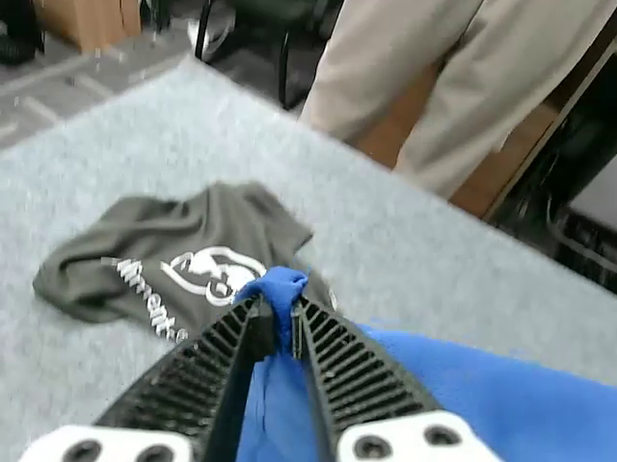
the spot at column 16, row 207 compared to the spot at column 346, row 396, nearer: The spot at column 346, row 396
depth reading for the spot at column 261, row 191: 53.9 cm
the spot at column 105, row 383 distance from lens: 37.7 cm
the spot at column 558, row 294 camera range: 49.7 cm
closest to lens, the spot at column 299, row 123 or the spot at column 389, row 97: The spot at column 299, row 123
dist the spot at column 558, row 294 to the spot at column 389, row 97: 42.7 cm
